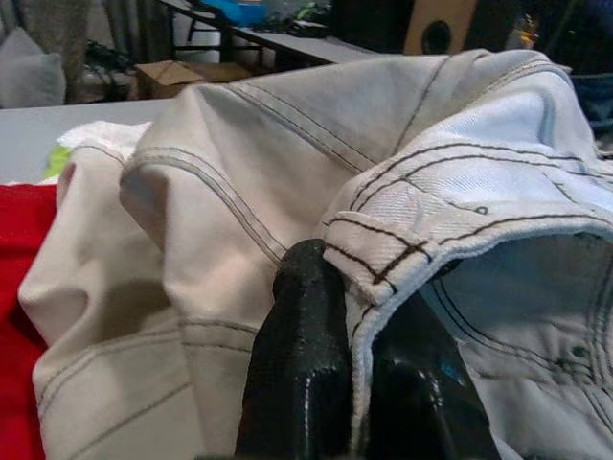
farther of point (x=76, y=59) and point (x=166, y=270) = point (x=76, y=59)
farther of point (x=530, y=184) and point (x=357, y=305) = point (x=530, y=184)
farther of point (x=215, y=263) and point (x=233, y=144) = point (x=233, y=144)
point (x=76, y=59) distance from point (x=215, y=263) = 1105 millimetres
